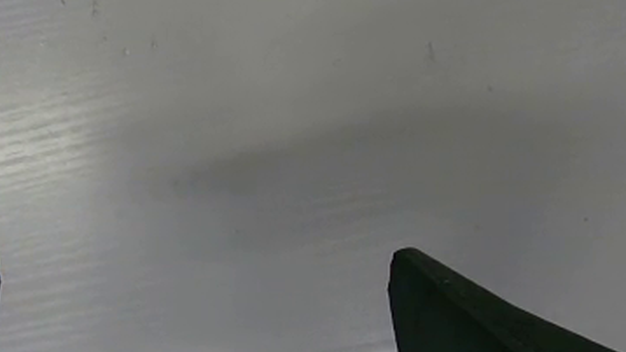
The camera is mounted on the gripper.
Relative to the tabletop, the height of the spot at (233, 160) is 0 mm.
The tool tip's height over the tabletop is 87 mm.
